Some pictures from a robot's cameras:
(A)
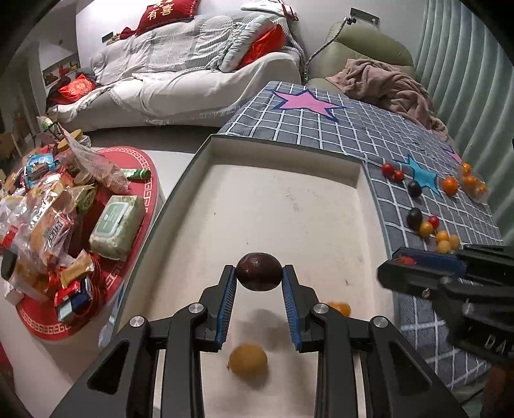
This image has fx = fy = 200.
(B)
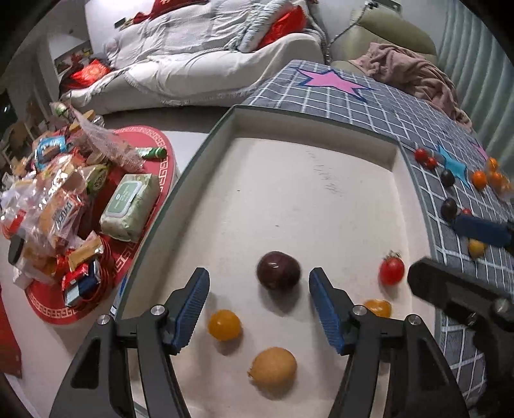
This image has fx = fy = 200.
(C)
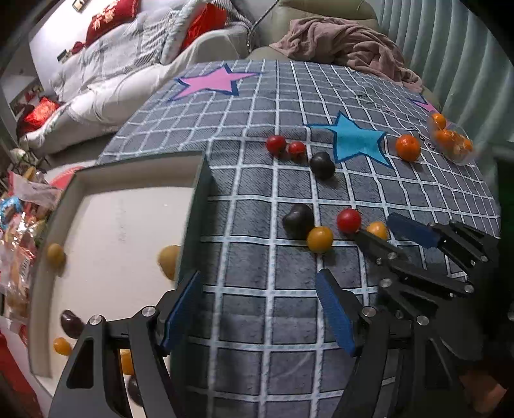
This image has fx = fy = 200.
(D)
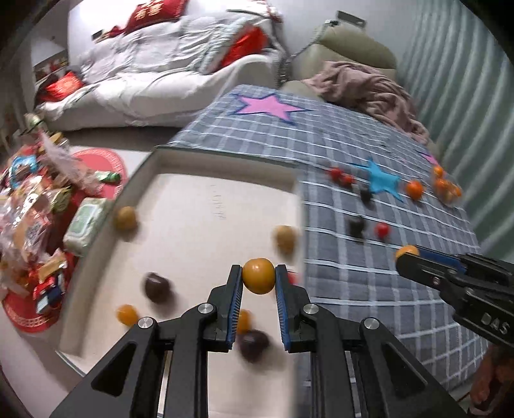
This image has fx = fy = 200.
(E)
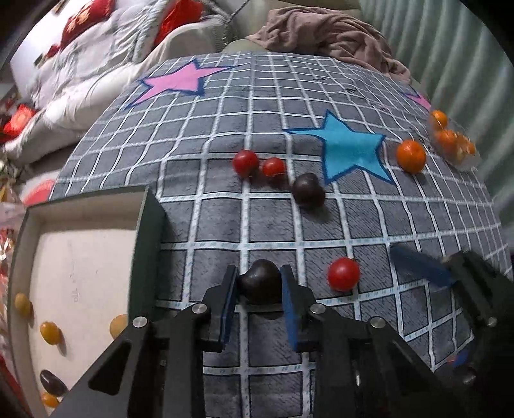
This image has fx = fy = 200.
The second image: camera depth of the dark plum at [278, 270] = 11.1 centimetres
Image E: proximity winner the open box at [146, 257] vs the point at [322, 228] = the open box at [146, 257]
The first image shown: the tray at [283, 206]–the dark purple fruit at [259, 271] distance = 11.6 centimetres
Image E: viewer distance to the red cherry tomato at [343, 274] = 11.3 centimetres
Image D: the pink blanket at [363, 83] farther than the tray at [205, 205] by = 49.0 centimetres
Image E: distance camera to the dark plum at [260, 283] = 10.5 centimetres
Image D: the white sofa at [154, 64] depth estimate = 111.1 centimetres
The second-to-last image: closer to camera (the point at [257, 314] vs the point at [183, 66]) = the point at [257, 314]
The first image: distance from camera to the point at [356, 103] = 50.5 centimetres
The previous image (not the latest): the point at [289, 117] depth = 42.9 centimetres
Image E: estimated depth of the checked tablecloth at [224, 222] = 14.6 centimetres
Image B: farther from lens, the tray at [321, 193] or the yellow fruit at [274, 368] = the tray
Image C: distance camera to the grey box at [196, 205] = 15.3 centimetres
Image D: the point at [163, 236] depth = 19.7 centimetres
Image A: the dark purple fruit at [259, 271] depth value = 10.9 centimetres
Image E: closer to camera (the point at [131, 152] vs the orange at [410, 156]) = the orange at [410, 156]
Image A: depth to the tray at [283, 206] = 21.3 centimetres
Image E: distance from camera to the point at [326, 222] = 14.8 centimetres
